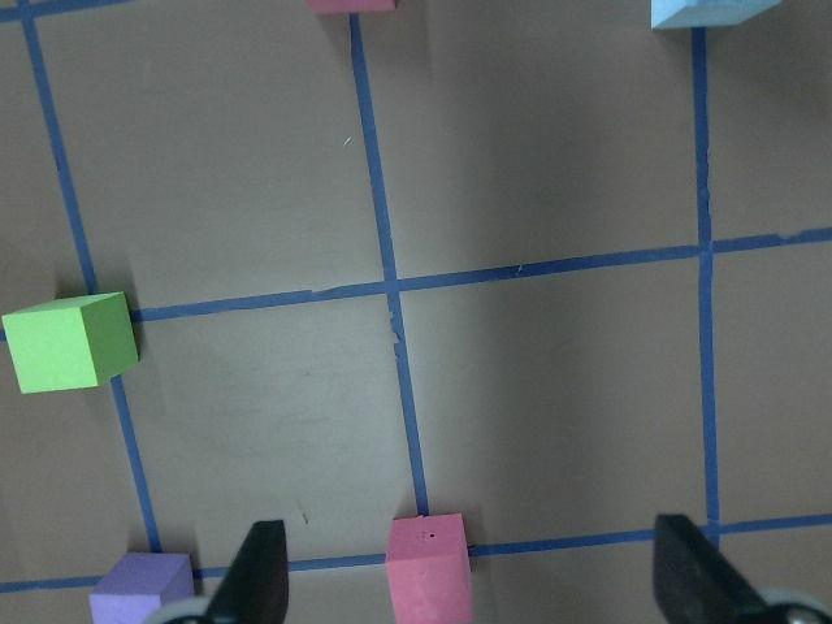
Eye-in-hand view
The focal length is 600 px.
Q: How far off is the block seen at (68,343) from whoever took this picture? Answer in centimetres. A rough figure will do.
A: I'd estimate 43cm.
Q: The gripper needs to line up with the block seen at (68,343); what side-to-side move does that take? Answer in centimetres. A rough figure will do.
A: Probably 27cm to the left.
